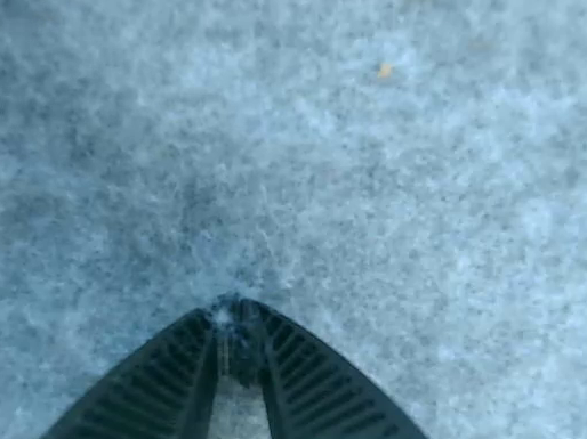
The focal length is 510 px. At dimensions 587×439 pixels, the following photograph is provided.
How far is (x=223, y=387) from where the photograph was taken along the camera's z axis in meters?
0.118

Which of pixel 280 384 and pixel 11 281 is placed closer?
pixel 280 384

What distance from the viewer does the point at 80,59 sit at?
4.36 inches

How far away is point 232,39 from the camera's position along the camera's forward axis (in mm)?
111

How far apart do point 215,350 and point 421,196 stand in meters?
0.057

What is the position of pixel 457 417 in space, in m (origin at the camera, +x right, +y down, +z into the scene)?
(0.038, 0.046, 0.122)

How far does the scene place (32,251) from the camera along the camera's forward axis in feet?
0.383

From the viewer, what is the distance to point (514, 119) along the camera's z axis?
4.51 inches

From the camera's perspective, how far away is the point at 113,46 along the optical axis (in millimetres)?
111

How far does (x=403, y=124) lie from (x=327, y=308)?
0.045 metres

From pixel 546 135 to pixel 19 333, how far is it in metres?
0.127

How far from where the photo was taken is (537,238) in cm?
11.7

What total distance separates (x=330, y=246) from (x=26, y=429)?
0.277ft

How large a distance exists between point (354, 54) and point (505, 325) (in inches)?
2.75

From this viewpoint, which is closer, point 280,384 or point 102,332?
point 280,384

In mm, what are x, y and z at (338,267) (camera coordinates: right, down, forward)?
(10, 11, 118)

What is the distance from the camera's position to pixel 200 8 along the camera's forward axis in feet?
0.360

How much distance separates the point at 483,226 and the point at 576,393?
4.5 cm

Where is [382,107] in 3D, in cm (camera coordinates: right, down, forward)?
(1.9, -2.5, 11.4)

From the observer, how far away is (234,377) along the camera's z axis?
117 mm
